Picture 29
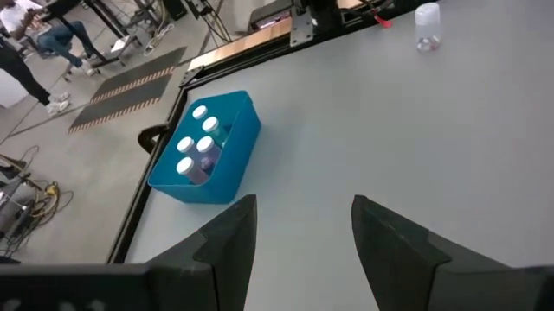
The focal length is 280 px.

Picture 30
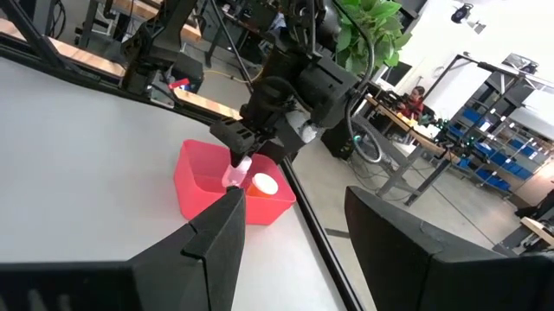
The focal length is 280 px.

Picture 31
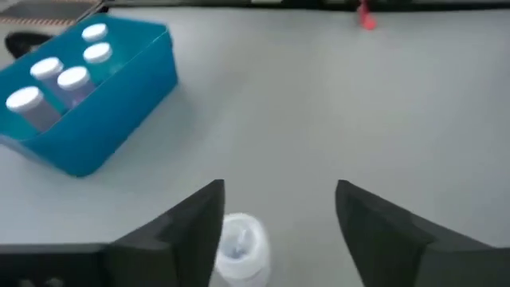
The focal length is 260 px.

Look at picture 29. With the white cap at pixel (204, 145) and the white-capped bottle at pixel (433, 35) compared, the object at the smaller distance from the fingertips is the white cap.
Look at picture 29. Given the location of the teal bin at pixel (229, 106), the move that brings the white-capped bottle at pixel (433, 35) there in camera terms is 320 millimetres left, 95 millimetres down and 77 millimetres forward.
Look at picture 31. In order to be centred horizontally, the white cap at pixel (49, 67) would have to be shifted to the right.
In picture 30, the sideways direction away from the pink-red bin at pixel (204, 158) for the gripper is right.
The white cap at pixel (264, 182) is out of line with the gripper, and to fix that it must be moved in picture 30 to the right.
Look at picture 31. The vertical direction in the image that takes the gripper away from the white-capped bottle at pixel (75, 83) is down.
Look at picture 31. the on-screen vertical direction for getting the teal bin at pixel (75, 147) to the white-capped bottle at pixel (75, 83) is up
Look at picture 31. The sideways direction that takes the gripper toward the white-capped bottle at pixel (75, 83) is left.
